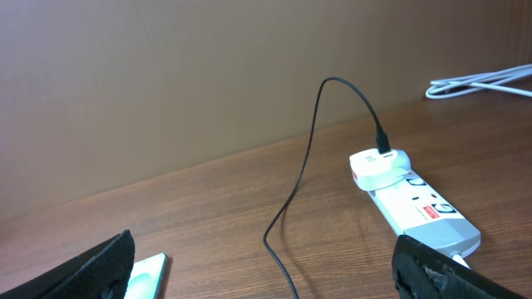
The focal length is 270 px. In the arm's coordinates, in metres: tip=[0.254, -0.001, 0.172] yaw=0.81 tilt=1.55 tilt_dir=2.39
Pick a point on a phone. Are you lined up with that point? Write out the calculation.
Phone: at (146, 276)
Spot straight below the gripper: below the image
Offset right in the image ≈ -0.223 m
Offset up in the image ≈ 0.179 m
Image right, in the arm's axes = (cos(yaw), sin(yaw)) = (cos(0.81), sin(0.81)) = (0.689, 0.724)
Image up, in the arm's axes = (-sin(yaw), cos(yaw)) = (-0.724, 0.689)
Move = offset right × image right + offset up × image up = -0.223 × (0.689, 0.724) + 0.179 × (-0.724, 0.689) = (-0.283, -0.038) m
Target = tip + move = (0.254, -0.001) + (-0.283, -0.038) = (-0.029, -0.039) m
Distance to move = √((-0.283)² + (-0.038)²) = 0.286 m
Lined up (within 0.02 m)? 0.286 ≥ 0.02, so no
